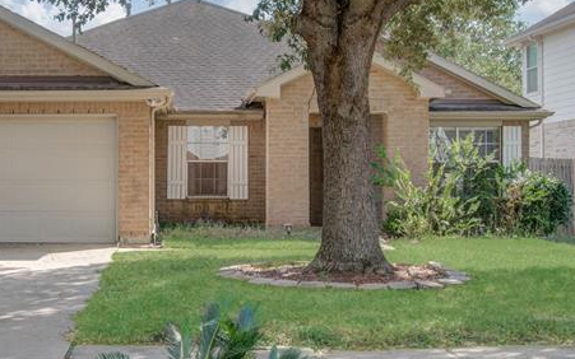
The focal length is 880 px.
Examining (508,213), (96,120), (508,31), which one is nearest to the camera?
(96,120)

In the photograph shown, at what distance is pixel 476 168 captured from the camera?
18938 millimetres

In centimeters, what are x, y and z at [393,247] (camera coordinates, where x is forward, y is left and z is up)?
(1561, -179, -117)

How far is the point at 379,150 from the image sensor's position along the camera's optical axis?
60.3 ft

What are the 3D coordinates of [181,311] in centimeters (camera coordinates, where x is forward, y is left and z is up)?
(862, 105, -130)

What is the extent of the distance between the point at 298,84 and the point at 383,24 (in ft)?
23.7

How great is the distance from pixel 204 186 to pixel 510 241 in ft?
21.2

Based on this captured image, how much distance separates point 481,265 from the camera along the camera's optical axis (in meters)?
12.9

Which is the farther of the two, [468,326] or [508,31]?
[508,31]

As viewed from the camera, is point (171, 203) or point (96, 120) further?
point (171, 203)

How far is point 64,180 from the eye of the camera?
51.1 feet

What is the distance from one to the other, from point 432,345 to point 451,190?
1112cm

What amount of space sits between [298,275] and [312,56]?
9.41ft

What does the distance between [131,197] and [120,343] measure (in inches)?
318

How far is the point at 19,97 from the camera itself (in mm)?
14978

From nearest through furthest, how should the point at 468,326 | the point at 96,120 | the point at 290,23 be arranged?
the point at 468,326 → the point at 290,23 → the point at 96,120

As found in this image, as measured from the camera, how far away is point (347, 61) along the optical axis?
11368mm

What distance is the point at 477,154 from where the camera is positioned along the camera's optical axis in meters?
19.0

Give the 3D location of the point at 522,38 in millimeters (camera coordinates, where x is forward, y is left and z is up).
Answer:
(29110, -7353, 4499)

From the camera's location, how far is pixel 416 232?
17.7 m

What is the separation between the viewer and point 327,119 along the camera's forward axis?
11.6 m

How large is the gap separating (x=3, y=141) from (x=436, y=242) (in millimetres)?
8112

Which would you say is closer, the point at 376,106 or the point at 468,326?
the point at 468,326
